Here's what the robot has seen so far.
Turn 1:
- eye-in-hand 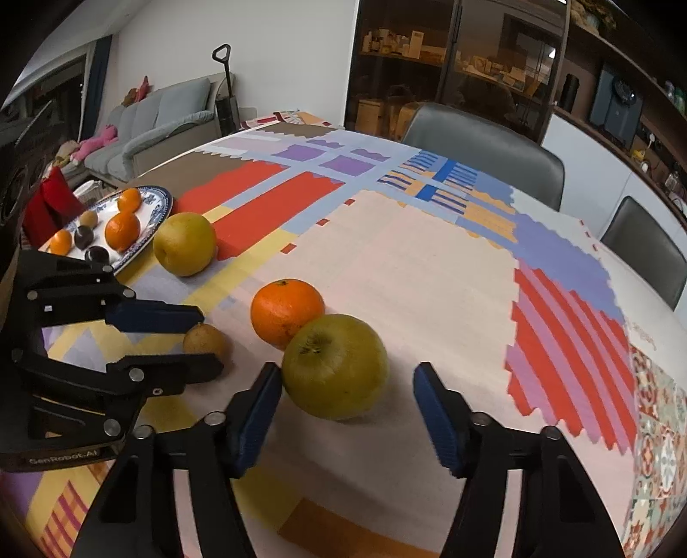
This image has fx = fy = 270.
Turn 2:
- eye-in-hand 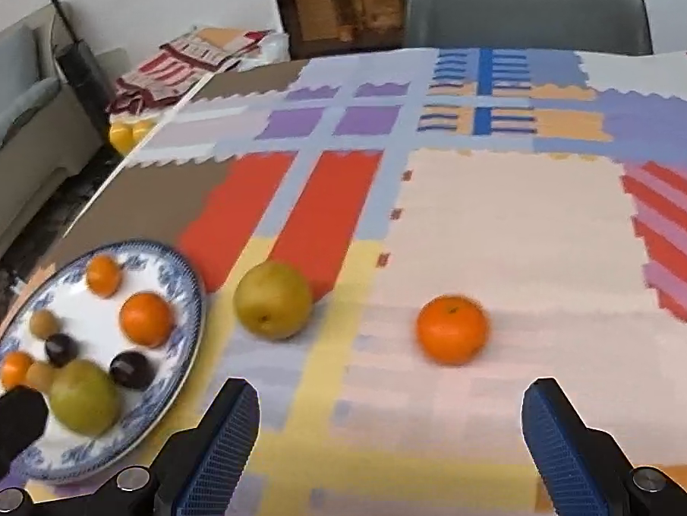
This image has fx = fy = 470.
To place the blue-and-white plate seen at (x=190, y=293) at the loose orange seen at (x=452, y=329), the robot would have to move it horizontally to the right in the image.
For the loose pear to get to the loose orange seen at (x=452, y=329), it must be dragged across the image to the right.
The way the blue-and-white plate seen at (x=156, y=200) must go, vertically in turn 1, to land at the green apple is down.
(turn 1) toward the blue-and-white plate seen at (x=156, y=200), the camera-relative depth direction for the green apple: farther
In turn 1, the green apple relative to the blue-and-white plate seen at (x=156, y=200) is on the right.
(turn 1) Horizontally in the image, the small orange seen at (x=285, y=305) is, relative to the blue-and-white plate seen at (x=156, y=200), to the right.
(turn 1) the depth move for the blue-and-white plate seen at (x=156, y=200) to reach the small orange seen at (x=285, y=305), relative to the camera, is closer
